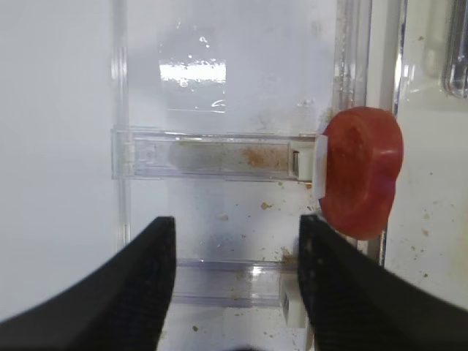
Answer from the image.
Query: What is the depth gap between the gripper fingertips and the round red tomato slice at 364,157, along the approach direction only? Use cm. Answer in JSON.
Result: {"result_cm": 8.9}
Query: Compute the lateral displacement of the round red tomato slice at 364,157 from the center of the fingertips. Use cm. Answer in JSON. Positive means right.
Result: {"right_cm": 7.4}
